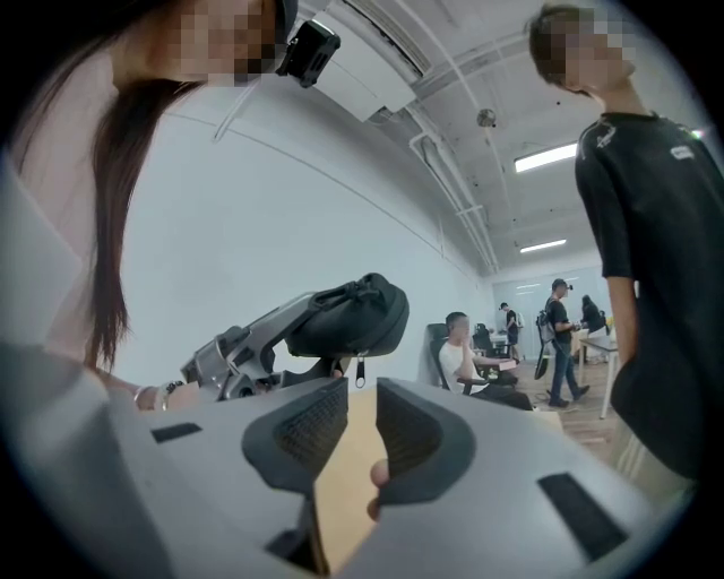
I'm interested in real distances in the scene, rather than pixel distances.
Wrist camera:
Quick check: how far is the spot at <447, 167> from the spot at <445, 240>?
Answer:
1.16 m
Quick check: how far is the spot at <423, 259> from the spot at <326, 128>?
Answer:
1.61 m
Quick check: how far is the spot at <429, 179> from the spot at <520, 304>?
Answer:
4.02 m
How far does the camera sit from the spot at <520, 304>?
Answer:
3.54 m
